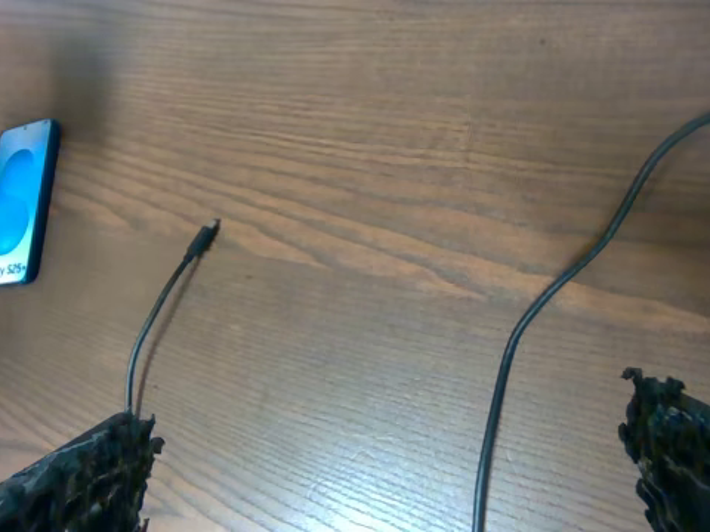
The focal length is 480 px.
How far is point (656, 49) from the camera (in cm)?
27.4
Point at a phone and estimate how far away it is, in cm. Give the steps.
Position in the image: (9, 250)
Edge pixels: (3, 284), (29, 125)
Span in pixels = sqrt((29 - 3)^2 + (284 - 125)^2) = 161 px
True span: about 15.0 cm
Depth = focal length * true span / span in pixels = 480 * 15.0 / 161 = 44.7 cm
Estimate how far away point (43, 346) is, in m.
0.387
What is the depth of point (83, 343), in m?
0.373
